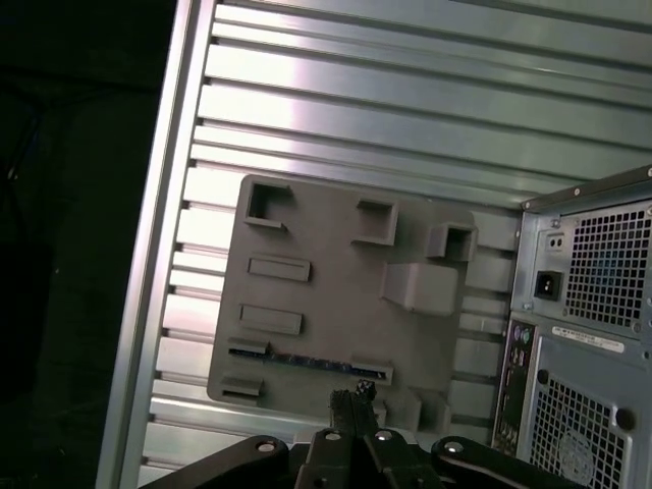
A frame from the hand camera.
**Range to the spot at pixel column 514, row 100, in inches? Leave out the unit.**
15.0

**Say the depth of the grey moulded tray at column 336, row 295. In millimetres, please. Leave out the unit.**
367

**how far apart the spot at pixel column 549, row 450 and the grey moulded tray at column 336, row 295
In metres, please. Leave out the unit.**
0.198

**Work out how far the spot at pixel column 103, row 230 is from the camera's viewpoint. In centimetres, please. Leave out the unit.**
117.3

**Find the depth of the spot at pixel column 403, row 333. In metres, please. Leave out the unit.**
0.368

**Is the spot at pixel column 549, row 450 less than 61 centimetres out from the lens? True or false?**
True.

